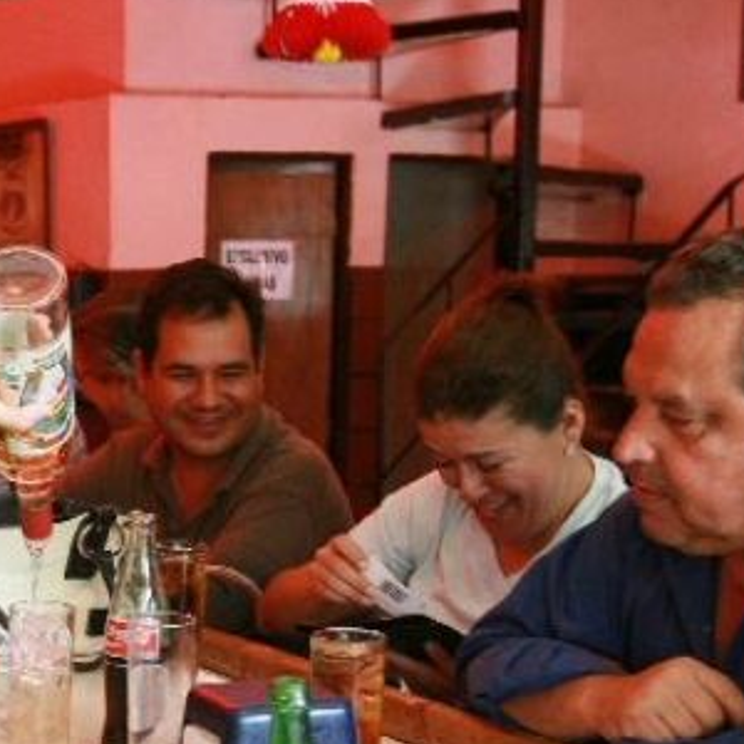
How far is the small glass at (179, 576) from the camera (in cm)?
263.5
